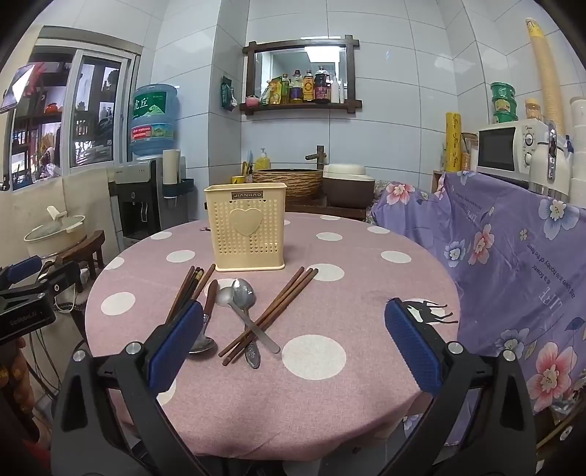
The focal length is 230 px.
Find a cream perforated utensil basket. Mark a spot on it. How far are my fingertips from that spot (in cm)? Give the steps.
Where the fingertips would meet: at (295, 298), depth ≈ 12.9 cm
Cream perforated utensil basket: at (247, 214), depth ≈ 37.9 cm
Forward = object depth - fingertip depth = 37.9 - 12.9 = 25.0 cm
Right of the fingertips ≈ -8.0 cm
Down from the fingertips ≈ -7.5 cm
Total distance = √(forward² + right² + down²) = √(25.0² + (-8.0)² + (-7.5)²) = 27.3 cm
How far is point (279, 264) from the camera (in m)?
0.425
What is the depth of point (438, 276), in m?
0.378
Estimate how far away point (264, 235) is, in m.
0.401
